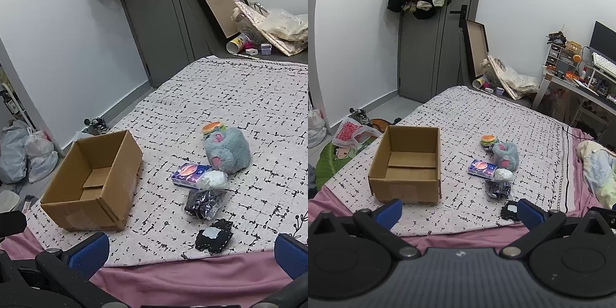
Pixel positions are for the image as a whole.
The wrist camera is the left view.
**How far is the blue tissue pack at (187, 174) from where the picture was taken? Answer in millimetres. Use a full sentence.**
From the viewpoint of this photo, the blue tissue pack at (187, 174) is 475 millimetres away.

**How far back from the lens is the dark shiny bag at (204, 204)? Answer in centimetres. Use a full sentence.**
The dark shiny bag at (204, 204) sits 40.1 centimetres from the camera.

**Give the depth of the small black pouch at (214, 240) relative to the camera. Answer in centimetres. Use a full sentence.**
The small black pouch at (214, 240) sits 35.8 centimetres from the camera.

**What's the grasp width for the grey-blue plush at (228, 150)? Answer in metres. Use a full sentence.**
The grey-blue plush at (228, 150) measures 0.080 metres across.

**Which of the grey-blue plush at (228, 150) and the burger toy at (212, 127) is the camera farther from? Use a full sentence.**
Of the pair the grey-blue plush at (228, 150) and the burger toy at (212, 127), the one farther out is the burger toy.

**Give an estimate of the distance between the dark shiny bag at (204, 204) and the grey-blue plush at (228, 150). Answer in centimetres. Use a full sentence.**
The direct distance between the dark shiny bag at (204, 204) and the grey-blue plush at (228, 150) works out to 10.3 centimetres.

